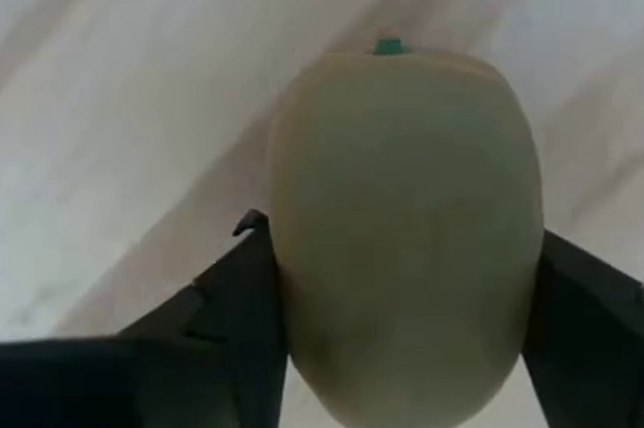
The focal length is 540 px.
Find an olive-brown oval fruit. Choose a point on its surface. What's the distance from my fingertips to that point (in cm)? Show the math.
Where the fingertips would meet: pixel (401, 236), depth: about 11.0 cm
Olive-brown oval fruit: pixel (406, 204), depth: about 8.0 cm
Ahead = object depth - fingertip depth = 8.0 - 11.0 = -3.0 cm
Right of the fingertips: about -0.2 cm
Down from the fingertips: about -1.0 cm
Total distance = sqrt(ahead^2 + right^2 + down^2) = sqrt((-3.0)^2 + (-0.2)^2 + (-1.0)^2) = 3.2 cm
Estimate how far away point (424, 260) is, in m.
0.081
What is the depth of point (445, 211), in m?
0.080
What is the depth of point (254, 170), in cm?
11.8
